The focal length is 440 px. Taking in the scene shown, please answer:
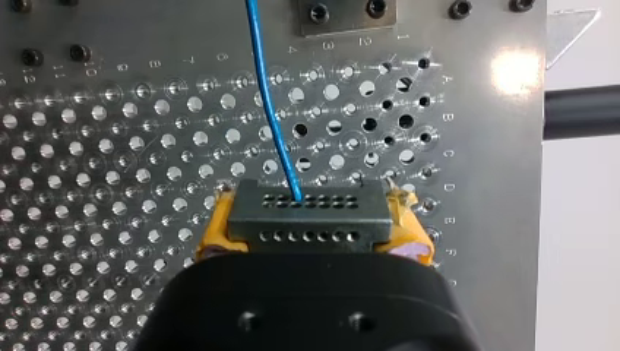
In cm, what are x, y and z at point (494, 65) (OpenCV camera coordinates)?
(9.8, -6.0, 23.1)

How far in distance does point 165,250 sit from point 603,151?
28.1 cm

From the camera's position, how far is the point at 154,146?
266 millimetres

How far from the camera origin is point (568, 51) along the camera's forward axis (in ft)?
0.820

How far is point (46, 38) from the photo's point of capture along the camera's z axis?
256 millimetres

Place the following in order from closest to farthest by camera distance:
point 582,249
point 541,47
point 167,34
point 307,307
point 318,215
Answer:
1. point 307,307
2. point 318,215
3. point 541,47
4. point 167,34
5. point 582,249

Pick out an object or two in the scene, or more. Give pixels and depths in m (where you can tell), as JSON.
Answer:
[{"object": "blue cable", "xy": [269, 103]}, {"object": "perforated metal worktop", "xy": [110, 182], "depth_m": 0.276}]

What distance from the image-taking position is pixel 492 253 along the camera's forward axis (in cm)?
25.9

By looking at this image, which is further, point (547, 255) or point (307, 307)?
point (547, 255)

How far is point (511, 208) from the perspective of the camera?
0.820ft

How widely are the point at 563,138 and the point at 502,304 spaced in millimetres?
108

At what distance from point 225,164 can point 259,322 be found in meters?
0.195

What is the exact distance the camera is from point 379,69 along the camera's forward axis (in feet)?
0.782

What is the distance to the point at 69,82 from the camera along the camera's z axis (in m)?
0.262

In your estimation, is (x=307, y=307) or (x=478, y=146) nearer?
(x=307, y=307)

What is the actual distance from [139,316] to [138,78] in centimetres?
15.9

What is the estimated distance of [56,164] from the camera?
27.7cm

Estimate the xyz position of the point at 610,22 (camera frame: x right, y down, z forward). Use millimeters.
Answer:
(170, -89, 245)
